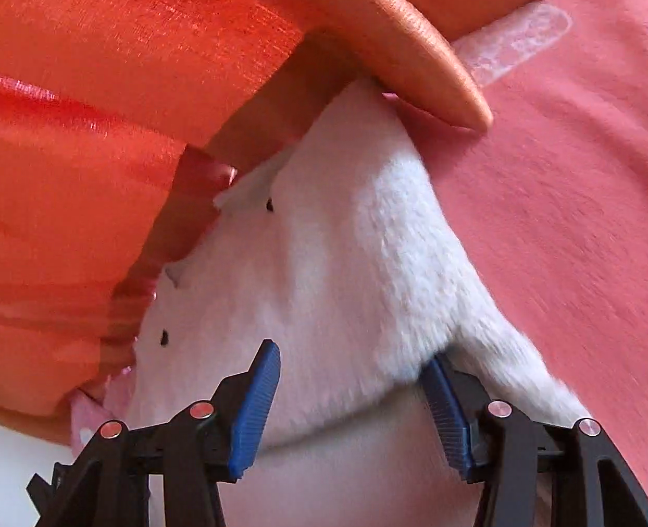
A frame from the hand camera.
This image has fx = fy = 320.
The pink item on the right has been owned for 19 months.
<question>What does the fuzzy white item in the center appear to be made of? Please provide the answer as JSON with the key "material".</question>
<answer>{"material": "fabric"}</answer>
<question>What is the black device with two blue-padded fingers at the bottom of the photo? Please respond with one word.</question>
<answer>Gripper</answer>
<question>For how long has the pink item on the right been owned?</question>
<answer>19 months</answer>
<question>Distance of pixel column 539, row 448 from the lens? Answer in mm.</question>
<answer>58 millimeters.</answer>
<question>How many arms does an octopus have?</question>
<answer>Eight arms</answer>
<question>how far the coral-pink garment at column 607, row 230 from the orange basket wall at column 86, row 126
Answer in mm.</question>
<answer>392 millimeters.</answer>
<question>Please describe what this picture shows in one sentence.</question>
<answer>A black gripper with blue pads is positioned over a fuzzy white piece of fabric with small black spots, which lies between shiny orange material and coral-pink cloth.</answer>
